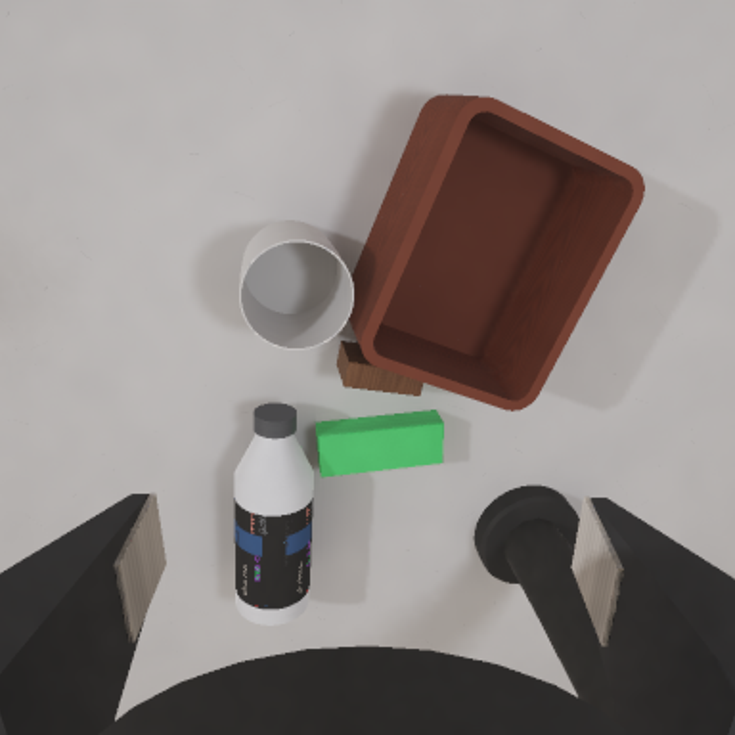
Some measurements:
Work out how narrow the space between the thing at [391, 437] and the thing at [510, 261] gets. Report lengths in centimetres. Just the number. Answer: 4
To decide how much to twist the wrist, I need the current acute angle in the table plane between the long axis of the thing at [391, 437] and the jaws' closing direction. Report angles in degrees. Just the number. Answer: 2
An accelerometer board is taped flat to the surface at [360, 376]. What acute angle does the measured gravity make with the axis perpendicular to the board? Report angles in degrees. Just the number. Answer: 1
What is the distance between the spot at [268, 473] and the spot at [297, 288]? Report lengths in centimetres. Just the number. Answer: 13
